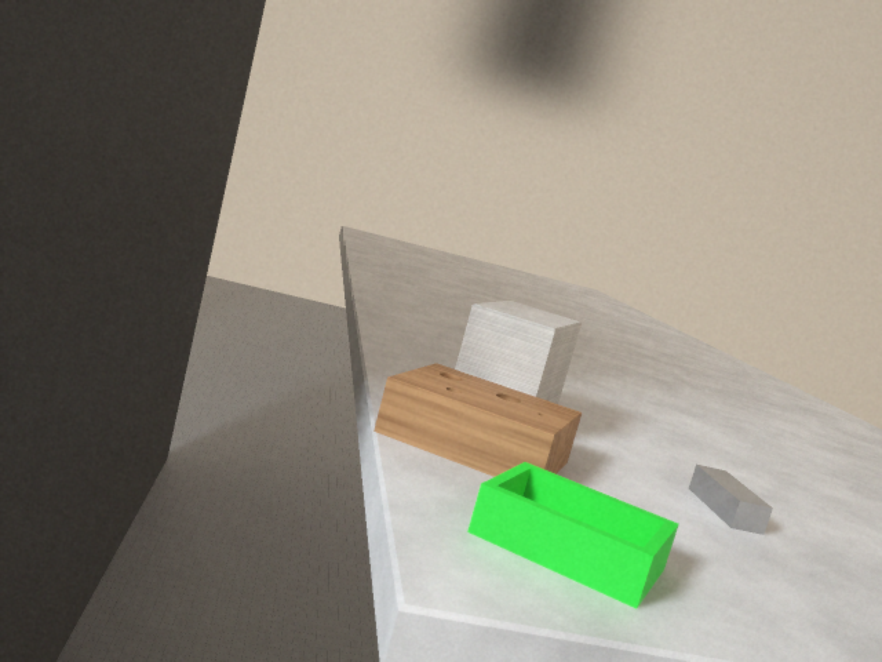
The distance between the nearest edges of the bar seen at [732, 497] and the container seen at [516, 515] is 11.0 cm.
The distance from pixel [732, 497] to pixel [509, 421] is 14.6 cm.
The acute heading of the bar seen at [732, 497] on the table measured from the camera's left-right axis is 83 deg.
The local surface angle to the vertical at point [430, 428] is 0 deg.
